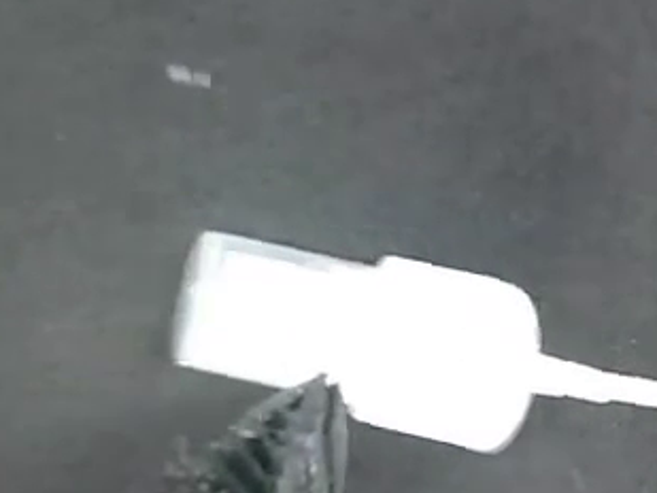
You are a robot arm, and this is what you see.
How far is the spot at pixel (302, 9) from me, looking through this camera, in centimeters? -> Roughly 11 centimeters from the viewpoint.
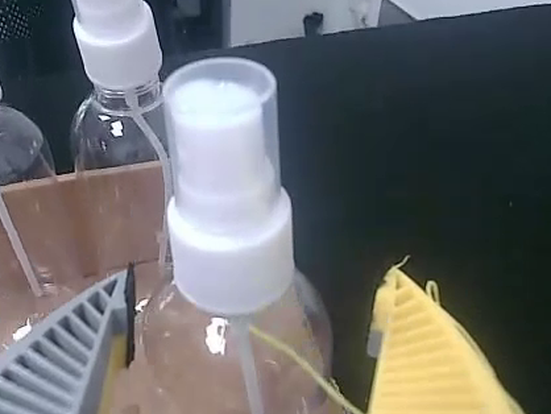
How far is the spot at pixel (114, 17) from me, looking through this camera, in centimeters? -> Roughly 14 centimeters from the viewpoint.
